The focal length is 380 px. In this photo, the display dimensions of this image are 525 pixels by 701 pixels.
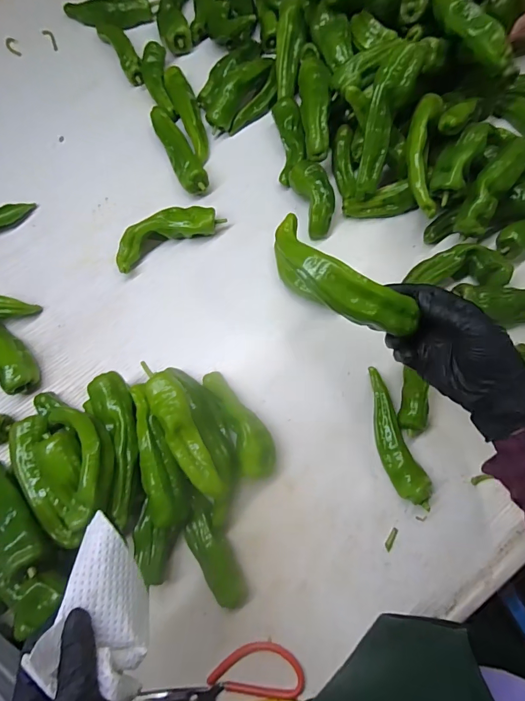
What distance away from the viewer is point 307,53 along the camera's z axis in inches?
21.54

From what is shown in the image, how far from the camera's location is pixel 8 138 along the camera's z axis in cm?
61.0

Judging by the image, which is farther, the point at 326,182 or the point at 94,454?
the point at 326,182

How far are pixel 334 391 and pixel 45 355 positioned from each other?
390 millimetres

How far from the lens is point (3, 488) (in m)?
0.43

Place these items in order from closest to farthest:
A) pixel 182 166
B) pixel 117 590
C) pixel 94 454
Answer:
pixel 117 590
pixel 94 454
pixel 182 166

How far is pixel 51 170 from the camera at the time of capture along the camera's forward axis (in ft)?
1.94

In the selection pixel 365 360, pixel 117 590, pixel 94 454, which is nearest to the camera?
pixel 117 590

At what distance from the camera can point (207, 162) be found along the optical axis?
0.58m

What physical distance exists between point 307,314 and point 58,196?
16.46 inches

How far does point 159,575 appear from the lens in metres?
0.42

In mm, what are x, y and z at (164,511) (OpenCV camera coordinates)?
(-103, 168, 403)

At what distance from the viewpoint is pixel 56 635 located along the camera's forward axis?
10.56 inches

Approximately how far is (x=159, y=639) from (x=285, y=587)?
14.7cm

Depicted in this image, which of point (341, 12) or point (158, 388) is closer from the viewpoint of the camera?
point (158, 388)

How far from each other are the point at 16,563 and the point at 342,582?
335 millimetres

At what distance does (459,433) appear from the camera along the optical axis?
0.45 meters

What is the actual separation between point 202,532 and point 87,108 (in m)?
0.66

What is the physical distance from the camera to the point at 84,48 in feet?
2.12

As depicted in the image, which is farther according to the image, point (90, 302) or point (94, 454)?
point (90, 302)

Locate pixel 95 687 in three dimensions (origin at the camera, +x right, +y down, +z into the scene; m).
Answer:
(-0.111, 0.224, 0.256)

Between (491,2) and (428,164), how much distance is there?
0.26 m

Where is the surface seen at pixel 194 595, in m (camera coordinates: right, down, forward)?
(-0.077, 0.278, 0.438)
